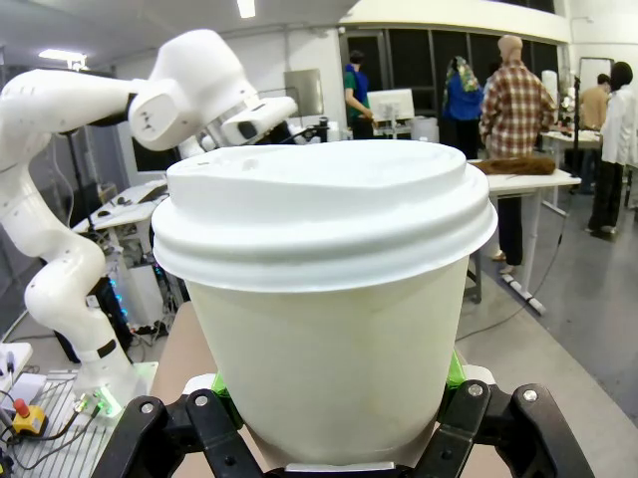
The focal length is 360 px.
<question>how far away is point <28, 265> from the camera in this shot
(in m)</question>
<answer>3.172 metres</answer>
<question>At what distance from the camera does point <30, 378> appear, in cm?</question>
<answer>84.0 centimetres</answer>
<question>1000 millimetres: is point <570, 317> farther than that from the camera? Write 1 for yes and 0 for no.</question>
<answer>1</answer>
